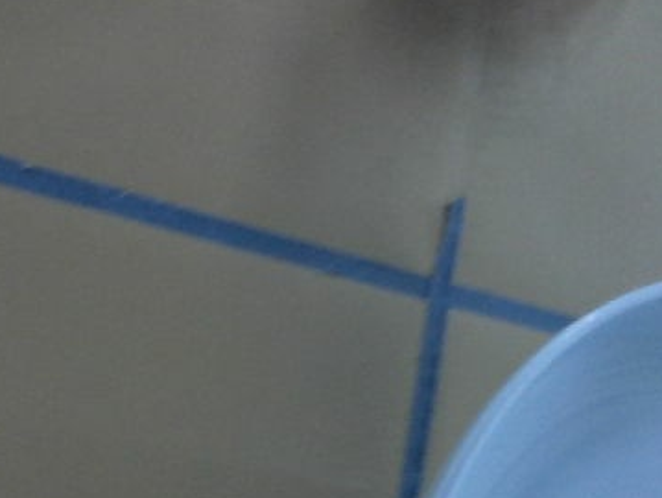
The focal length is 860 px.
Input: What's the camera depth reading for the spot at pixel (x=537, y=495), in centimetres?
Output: approx. 19.6 cm
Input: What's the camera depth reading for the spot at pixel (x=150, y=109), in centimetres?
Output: approx. 32.2 cm
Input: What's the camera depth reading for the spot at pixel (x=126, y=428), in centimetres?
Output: approx. 29.4 cm
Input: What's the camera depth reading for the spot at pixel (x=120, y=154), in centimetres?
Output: approx. 31.4 cm
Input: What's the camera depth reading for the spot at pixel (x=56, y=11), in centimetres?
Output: approx. 31.6 cm
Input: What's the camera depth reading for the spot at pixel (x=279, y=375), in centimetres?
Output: approx. 32.0 cm
